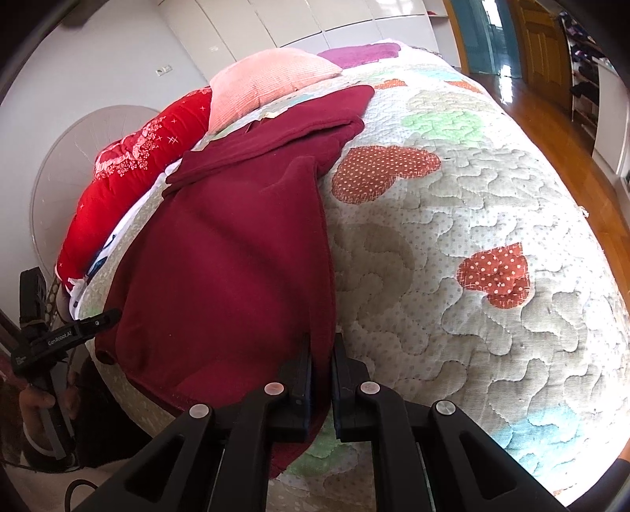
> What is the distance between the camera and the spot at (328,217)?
0.18 m
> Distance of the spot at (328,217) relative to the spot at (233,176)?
0.17 m
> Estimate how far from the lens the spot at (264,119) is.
0.40 m
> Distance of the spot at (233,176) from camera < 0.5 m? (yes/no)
Yes
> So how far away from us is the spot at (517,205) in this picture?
0.12 m
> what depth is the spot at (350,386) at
0.08 m
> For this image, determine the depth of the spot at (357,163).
0.20 m
